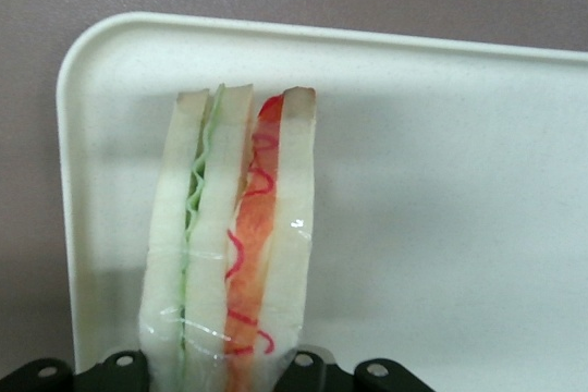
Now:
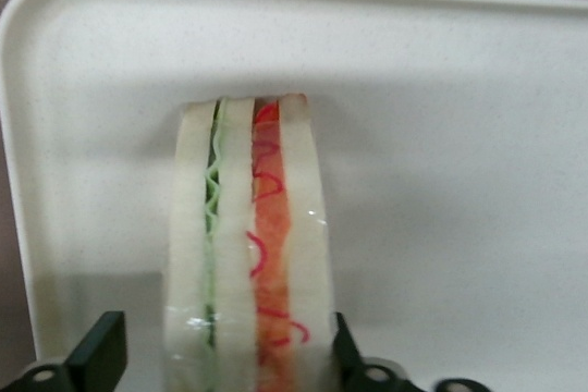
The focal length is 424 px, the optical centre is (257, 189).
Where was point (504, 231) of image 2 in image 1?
[510, 255]
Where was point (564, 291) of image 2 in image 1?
[563, 311]
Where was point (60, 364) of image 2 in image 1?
on the gripper
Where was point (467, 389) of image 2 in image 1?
on the gripper
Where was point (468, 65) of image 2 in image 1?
[482, 106]
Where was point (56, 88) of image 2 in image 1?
[108, 117]
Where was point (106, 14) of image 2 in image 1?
[158, 52]
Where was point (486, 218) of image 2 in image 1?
[493, 243]
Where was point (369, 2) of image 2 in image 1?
[395, 48]
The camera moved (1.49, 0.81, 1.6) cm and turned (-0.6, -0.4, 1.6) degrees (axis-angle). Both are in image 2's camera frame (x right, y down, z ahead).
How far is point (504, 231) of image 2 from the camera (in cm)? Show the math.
Match in image 1: (510, 255)
Lens distortion: small
With the camera's turn undone = (510, 255) rotated by (0.6, 0.4, -1.6) degrees = (515, 244)
Shift in y = 244 - 231 = 13 px
Pixels from centre = 244 - 189 = 55 px
Depth = (focal length · move down - pixels from centre · move ahead) / shift = (424 · 0.81 - 55 · 1.6) / 13 = (343.44 - 88) / 13 = 255.44 / 13 = 19.6 cm
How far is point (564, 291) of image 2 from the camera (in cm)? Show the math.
Match in image 1: (563, 311)
Lens distortion: small
With the camera's turn undone = (563, 311) rotated by (0.6, 0.4, -1.6) degrees = (570, 298)
Shift in y = 298 - 291 = 7 px, too small to triangulate
Depth ≈ 20.6 cm
